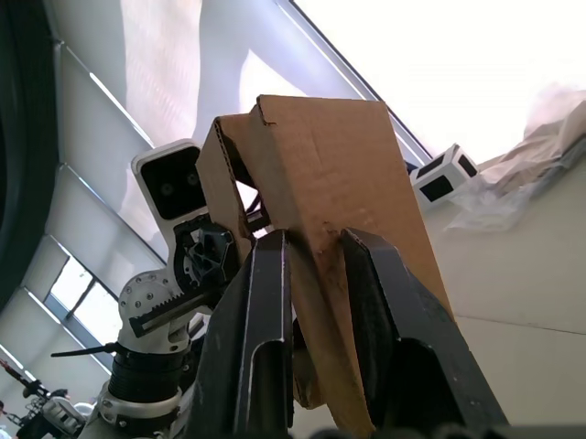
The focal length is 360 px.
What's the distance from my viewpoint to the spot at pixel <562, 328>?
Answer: 11.0 in
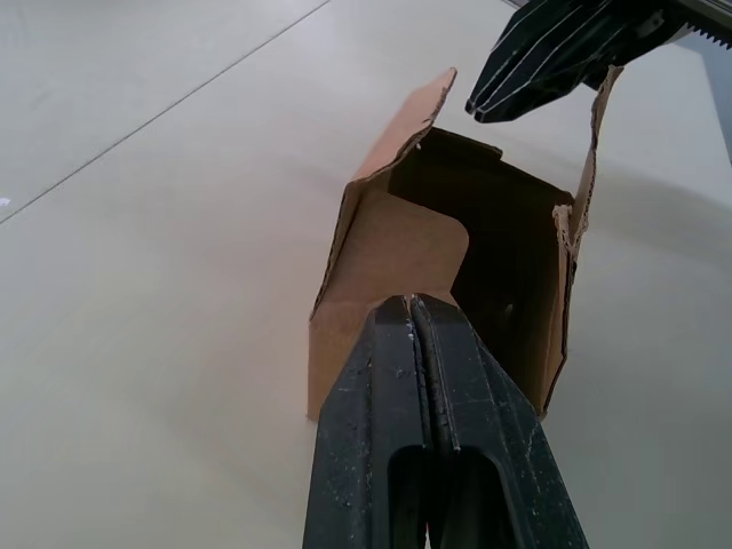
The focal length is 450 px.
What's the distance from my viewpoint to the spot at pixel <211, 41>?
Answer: 13.7 in
